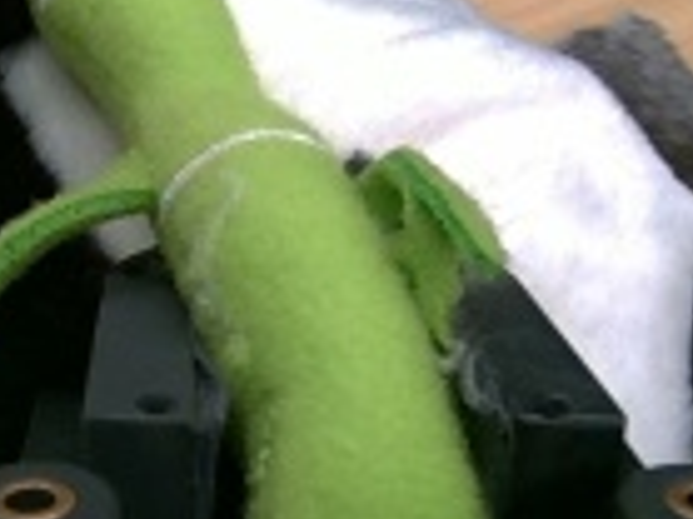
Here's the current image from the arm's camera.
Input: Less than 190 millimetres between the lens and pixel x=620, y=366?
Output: yep
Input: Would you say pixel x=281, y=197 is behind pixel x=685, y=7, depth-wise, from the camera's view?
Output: nope
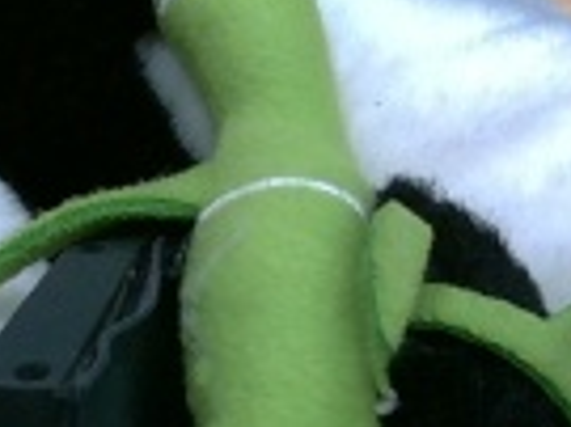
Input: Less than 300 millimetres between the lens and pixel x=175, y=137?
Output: yep
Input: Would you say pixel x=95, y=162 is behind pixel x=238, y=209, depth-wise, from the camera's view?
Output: yep
